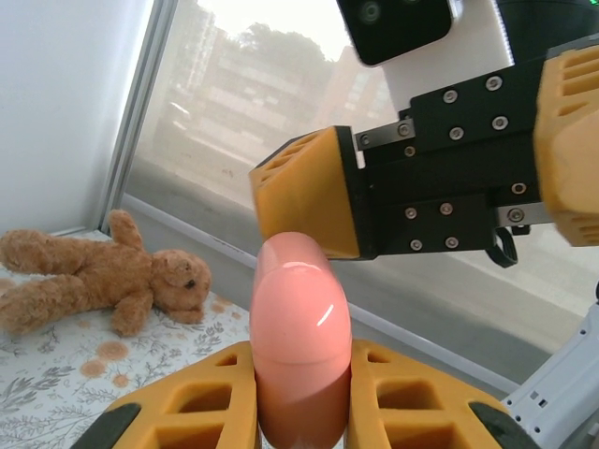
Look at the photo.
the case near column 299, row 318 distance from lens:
0.069 meters
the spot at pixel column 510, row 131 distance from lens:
0.135 meters
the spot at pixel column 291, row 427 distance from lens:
0.072 meters
